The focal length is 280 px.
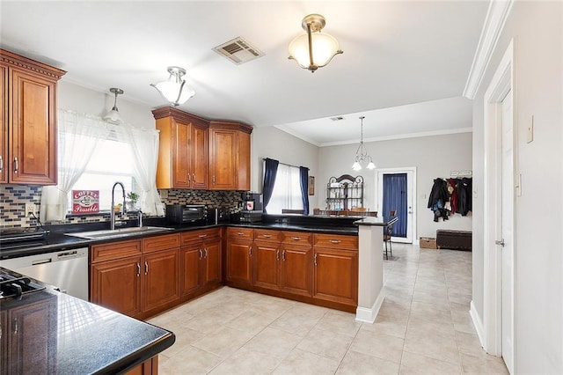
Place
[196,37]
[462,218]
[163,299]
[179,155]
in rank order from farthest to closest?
[462,218], [179,155], [163,299], [196,37]

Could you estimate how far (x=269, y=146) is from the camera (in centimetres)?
570

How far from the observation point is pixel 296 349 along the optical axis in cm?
233

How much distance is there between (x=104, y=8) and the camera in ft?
5.76

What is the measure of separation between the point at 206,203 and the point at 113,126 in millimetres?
1698

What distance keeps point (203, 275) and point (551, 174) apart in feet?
11.1

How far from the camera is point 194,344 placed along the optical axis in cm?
239

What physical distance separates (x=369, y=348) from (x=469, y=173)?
5.68 meters

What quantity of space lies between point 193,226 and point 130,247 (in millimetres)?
889

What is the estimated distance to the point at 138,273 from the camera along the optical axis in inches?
110

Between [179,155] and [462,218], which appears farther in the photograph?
[462,218]

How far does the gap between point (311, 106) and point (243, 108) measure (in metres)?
0.91

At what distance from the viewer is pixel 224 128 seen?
424 cm

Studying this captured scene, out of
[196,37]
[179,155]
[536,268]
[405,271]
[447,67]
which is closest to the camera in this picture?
[536,268]

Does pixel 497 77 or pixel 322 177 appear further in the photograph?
pixel 322 177

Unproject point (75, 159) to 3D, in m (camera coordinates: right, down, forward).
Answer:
(-2.12, -0.29, 2.88)

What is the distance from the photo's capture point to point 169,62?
246cm

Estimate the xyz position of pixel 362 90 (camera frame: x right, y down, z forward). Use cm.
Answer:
(89, -107, 307)

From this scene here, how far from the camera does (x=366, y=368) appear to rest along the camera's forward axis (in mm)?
2088

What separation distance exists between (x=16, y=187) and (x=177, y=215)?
5.26ft

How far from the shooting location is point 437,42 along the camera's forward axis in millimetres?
2145

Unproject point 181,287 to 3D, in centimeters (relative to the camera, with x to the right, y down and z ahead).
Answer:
(-115, 115, 323)

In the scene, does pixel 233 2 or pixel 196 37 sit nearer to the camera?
pixel 233 2
